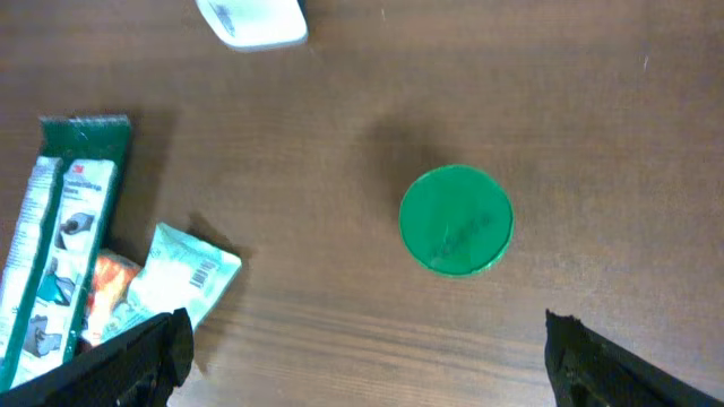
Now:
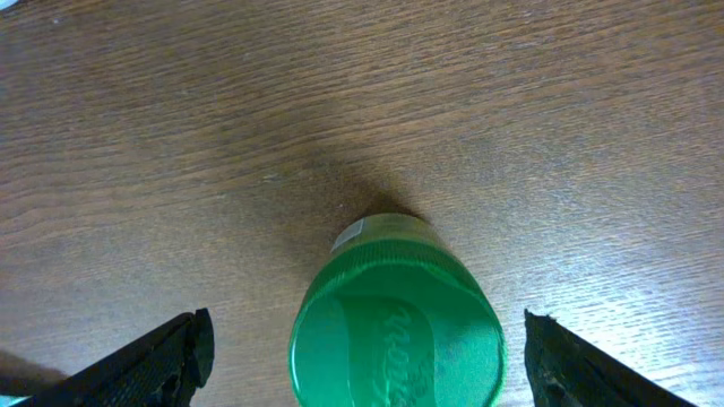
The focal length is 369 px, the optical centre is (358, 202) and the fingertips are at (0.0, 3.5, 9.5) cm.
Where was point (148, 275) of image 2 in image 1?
[302, 193]
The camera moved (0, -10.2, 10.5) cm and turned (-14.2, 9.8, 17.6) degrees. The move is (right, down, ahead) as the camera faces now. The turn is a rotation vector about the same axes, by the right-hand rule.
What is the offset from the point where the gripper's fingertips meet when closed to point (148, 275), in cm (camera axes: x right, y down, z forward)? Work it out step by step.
Same point in image 1: (302, 193)
Lens distortion: small
Without the rotation = (302, 193) rotated by (14.2, -9.8, -17.6) degrees = (218, 127)
Parallax in y = 127 - 275 = -148 px
Pixels from centre = 127 - 202 = -75 px
Depth = (focal length × move down - pixels from centre × move ahead) / parallax = (369 × (-10.2) - (-75) × 10.5) / (-148) = (-3763.8 - (-787.5)) / (-148) = -2976.3 / (-148) = 20.1 cm
Right of the camera ≈ -11.6 cm
Down from the camera ≈ 4.0 cm
From the fingertips = (right, down, depth) - fingertips = (-11.6, 4.0, 20.1) - (0.0, 3.5, 9.5) = (-11.6, 0.5, 10.6) cm
Between the fingers? no
